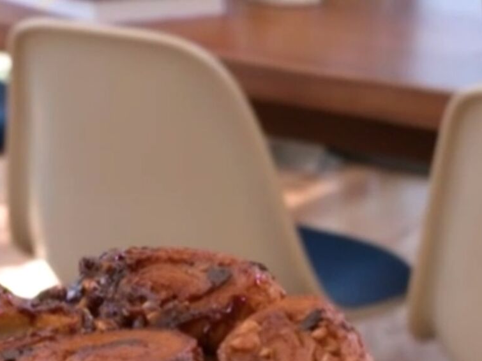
Input: Which one is more in the foreground, the beige plastic chair @ <163, 157> or pixel <154, 280>?
Output: Pixel <154, 280> is nearer.
Input: Tell me the distance between the camera and pixel <177, 319>. Round it.
Output: Pixel <177, 319> sits about 1.7m away.
Input: What's the distance to pixel <373, 287> from the camera position? Round it.
Output: Somewhere near 2.7m.
Input: Compute the depth of pixel <290, 263> in camera coordinates. Round it.
Output: I'd estimate 2.6m.
Input: Distance between pixel <373, 287> and the beige plastic chair @ <163, 157> please
Round it.
Output: Estimated: 0.3m.
Input: How much is the distance from pixel <154, 280> to pixel <290, 263>? Round it.
Output: Estimated: 0.9m.
